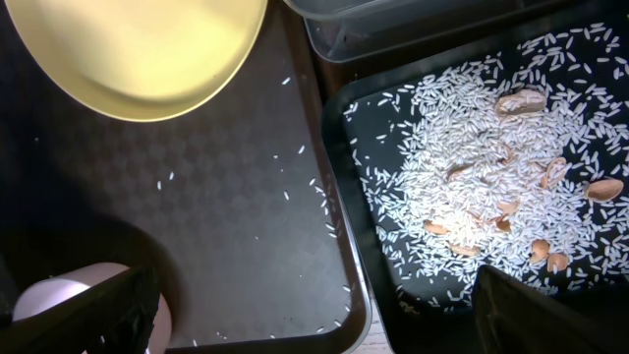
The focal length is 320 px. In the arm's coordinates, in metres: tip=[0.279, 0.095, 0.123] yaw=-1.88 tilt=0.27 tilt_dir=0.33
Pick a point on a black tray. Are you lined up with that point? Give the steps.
Black tray: at (444, 333)
Where the gripper would land: (341, 194)
Error right in the image ≈ 0.076 m
Error up in the image ≈ -0.103 m
Image right, in the arm's axes = (cos(yaw), sin(yaw)) = (cos(-1.88), sin(-1.88)) = (-0.304, -0.953)
Image up, in the arm's axes = (-sin(yaw), cos(yaw)) = (0.953, -0.304)
Move = error right × image right + error up × image up = 0.076 × (-0.304, -0.953) + (-0.103) × (0.953, -0.304) = (-0.121, -0.041) m
Goal = tip + move = (0.279, 0.095) + (-0.121, -0.041) = (0.158, 0.054) m
Distance to move = √((-0.121)² + (-0.041)²) = 0.128 m
Lined up (within 0.02 m)? 0.128 ≥ 0.02, so no
